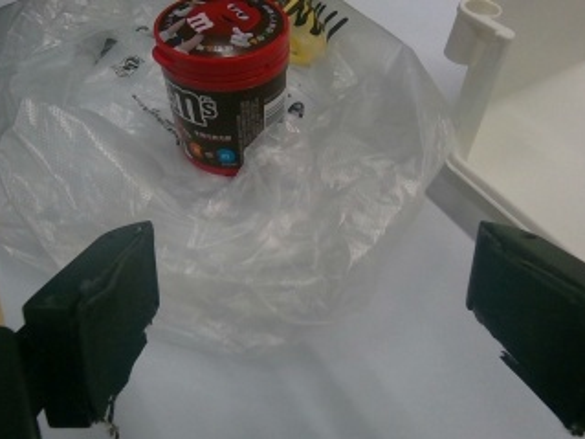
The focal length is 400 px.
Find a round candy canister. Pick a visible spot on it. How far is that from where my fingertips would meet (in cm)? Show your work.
Where the fingertips would meet: pixel (309, 243), depth ≈ 11.2 cm
Round candy canister: pixel (220, 52), depth ≈ 17.1 cm
Ahead = object depth - fingertip depth = 17.1 - 11.2 = 5.9 cm
Right of the fingertips ≈ -3.3 cm
Down from the fingertips ≈ -7.9 cm
Straight-line distance = √(ahead² + right² + down²) = √(5.9² + (-3.3)² + (-7.9)²) = 10.4 cm
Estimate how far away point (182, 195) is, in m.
0.206
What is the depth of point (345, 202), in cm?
15.8
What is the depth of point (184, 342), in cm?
17.2
